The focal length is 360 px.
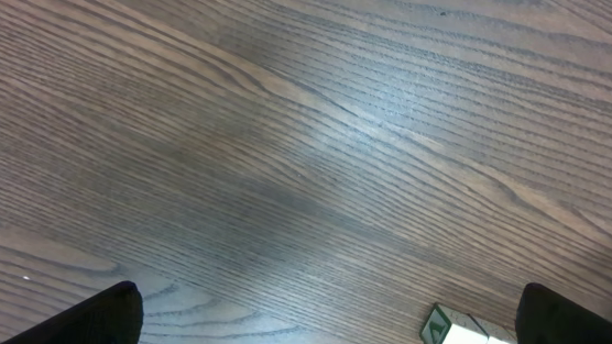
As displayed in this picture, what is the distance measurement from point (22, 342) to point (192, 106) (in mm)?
189

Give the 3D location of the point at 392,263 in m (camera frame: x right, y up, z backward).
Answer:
(0.064, -0.067, -0.260)

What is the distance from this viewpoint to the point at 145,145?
239 millimetres

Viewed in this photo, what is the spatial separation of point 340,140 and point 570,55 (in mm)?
176

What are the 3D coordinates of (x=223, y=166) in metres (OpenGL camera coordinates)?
(-0.055, 0.004, -0.243)

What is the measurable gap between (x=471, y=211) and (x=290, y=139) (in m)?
0.143

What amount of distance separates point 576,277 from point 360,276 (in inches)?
6.89

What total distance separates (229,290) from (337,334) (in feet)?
0.286

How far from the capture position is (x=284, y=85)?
238mm

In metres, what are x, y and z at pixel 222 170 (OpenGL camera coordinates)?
(-0.055, 0.001, -0.244)

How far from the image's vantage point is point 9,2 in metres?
0.224

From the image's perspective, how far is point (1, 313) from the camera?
0.251 metres

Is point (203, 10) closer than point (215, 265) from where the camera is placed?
Yes

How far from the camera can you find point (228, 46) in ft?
0.764

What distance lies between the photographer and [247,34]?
23.2 centimetres

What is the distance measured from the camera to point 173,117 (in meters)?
0.237

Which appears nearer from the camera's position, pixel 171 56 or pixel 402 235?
pixel 171 56

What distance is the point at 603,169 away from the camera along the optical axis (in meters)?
0.258

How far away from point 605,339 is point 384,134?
0.632 feet

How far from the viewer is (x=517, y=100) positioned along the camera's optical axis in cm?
24.7
